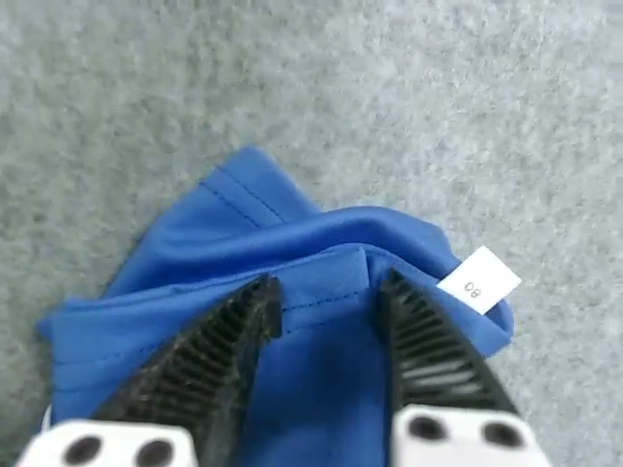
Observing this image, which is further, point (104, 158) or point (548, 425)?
point (548, 425)

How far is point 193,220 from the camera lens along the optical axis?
0.409 ft

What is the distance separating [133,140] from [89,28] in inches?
1.14

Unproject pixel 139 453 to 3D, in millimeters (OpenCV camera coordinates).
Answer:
(-27, 36, 72)

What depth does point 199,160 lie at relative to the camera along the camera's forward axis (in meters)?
0.127

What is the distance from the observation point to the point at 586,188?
182 mm

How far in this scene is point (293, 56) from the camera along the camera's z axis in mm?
130

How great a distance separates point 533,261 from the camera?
7.06 inches

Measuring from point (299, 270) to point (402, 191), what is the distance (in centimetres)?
4.8

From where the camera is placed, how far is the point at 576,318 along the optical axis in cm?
19.4

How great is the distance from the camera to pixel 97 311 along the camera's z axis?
116 mm

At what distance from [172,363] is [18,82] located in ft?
0.259

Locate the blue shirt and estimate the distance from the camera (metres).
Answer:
(293, 244), 0.130 metres

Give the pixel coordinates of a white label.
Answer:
(477, 282)

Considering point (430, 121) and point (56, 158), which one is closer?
point (56, 158)

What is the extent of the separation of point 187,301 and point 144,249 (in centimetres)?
1.9

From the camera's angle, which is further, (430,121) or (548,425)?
(548,425)

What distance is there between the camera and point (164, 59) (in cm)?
11.9

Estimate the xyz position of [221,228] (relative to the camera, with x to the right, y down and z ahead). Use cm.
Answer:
(-2.4, 0.0, 12.6)
